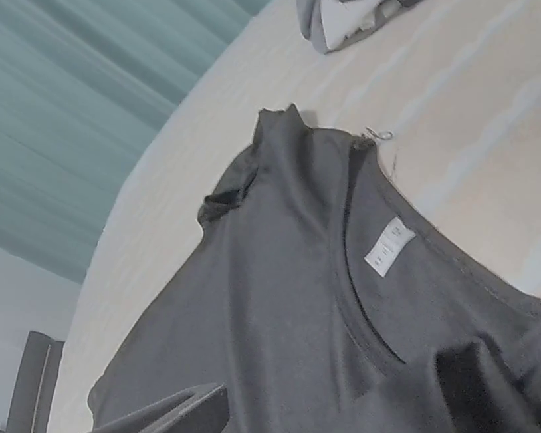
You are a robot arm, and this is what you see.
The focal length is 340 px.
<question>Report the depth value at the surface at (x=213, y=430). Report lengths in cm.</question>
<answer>about 9.0 cm</answer>
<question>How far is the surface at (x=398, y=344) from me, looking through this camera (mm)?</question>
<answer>about 156 mm</answer>
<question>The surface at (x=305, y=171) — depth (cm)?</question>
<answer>about 28.2 cm</answer>
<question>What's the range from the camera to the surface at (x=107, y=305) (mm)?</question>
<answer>about 782 mm</answer>
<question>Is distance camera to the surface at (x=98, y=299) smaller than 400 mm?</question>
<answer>no</answer>
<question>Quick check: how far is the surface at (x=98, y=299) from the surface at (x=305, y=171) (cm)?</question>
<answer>about 84.6 cm</answer>
